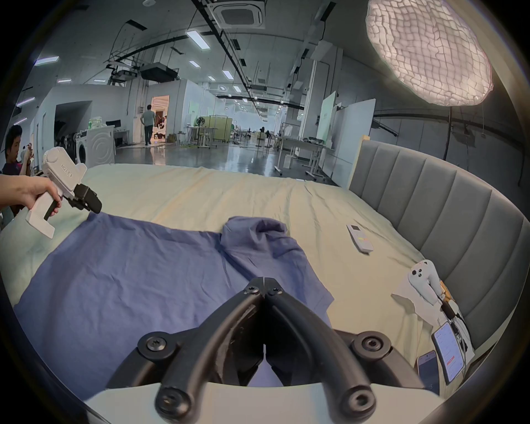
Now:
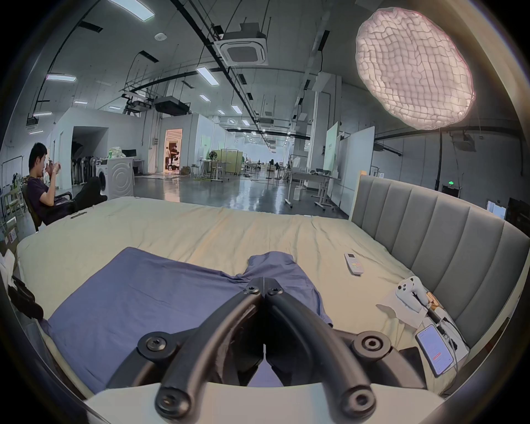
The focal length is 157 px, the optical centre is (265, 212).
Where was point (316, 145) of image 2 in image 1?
[310, 115]
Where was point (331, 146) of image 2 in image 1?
[326, 116]
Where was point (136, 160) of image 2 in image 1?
[120, 131]
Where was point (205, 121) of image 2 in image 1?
[194, 86]
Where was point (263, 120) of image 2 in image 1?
[256, 87]
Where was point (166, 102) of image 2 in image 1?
[152, 69]
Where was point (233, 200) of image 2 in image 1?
[221, 166]
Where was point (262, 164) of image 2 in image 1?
[253, 132]
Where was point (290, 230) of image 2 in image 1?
[280, 194]
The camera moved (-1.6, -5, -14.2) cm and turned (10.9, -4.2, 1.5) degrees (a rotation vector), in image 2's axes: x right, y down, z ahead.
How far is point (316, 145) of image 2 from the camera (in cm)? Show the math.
Same point in image 1: (310, 115)
Lens distortion: too large to triangulate
Depth: about 529.3 cm
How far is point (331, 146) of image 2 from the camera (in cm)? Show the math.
Same point in image 1: (326, 116)
Lens distortion: too large to triangulate
Depth: about 367.0 cm
